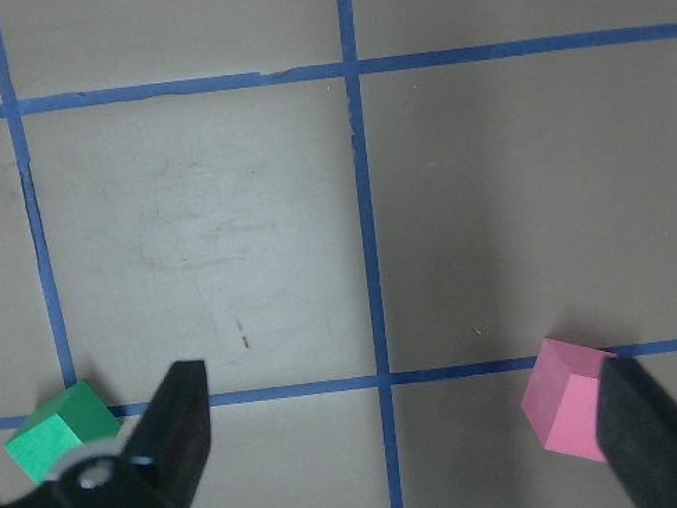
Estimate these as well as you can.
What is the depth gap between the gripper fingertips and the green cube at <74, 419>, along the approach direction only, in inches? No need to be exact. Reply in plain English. The approach depth from the fingertips to the green cube at <74, 419> is about 11 inches.
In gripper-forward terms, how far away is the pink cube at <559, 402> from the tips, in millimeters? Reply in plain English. The forward distance from the fingertips along the gripper's pointing direction to the pink cube at <559, 402> is 267 millimeters.
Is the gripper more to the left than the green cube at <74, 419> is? No
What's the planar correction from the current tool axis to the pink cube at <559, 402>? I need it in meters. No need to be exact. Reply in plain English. The sideways and vertical offset from the gripper's axis to the pink cube at <559, 402> is 0.12 meters right and 0.15 meters down.
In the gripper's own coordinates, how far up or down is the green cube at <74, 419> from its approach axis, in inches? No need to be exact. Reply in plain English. The up/down offset of the green cube at <74, 419> from the tool axis, in the end effector's frame, is 7 inches down.
